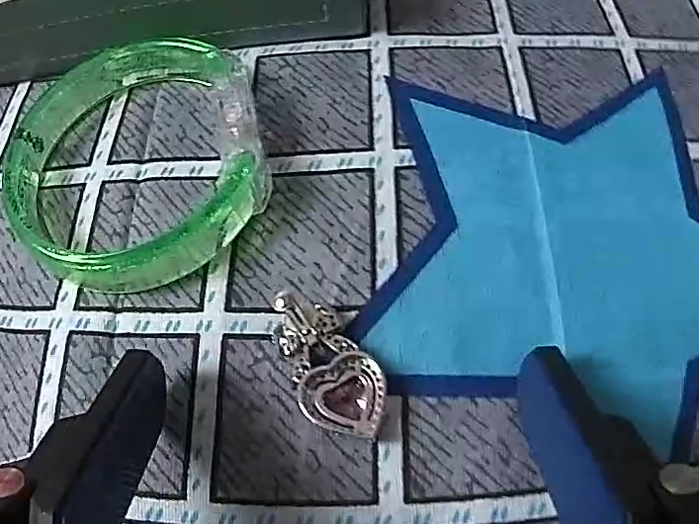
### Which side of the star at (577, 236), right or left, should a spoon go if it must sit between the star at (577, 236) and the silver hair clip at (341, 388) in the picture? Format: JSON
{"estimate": "left"}

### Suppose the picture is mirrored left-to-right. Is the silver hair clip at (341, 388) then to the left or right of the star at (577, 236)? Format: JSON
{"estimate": "right"}

